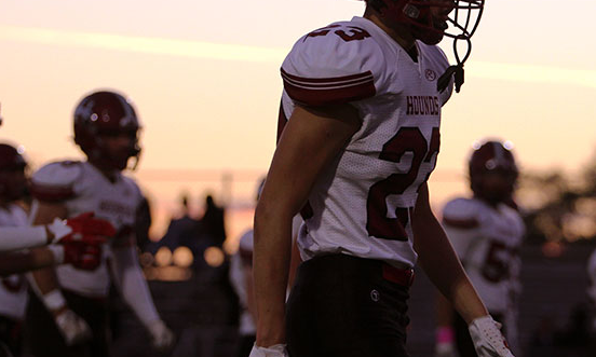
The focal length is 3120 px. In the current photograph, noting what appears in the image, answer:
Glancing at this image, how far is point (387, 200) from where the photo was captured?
820cm

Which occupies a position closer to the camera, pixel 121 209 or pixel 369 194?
pixel 369 194

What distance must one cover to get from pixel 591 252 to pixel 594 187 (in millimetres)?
1512

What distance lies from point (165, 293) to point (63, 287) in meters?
26.0

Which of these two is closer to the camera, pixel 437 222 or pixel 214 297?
pixel 437 222

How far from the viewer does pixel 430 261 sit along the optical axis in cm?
908

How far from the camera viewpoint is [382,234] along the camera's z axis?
26.6 feet

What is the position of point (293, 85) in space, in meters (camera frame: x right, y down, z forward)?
(-0.01, -0.23, 7.78)

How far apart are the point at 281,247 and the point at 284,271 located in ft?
0.20

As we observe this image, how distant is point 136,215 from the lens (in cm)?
1556

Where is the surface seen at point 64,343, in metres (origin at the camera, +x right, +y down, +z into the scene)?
(-1.07, 0.75, 14.28)

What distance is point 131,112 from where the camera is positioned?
15.4 m

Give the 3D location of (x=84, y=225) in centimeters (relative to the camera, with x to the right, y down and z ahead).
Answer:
(-80, 18, 1167)

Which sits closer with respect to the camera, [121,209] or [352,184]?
[352,184]

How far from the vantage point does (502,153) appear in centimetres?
1779

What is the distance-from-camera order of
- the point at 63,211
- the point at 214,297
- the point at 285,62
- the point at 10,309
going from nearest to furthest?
1. the point at 285,62
2. the point at 63,211
3. the point at 10,309
4. the point at 214,297

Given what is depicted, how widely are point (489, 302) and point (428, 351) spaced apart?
22331 millimetres

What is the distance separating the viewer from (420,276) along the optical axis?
42.6 m

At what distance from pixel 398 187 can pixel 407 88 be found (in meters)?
0.27

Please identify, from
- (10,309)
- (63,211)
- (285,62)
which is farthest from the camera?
(10,309)

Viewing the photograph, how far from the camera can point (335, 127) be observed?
25.8ft

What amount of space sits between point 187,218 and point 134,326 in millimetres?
2457

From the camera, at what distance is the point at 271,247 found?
7.73 metres
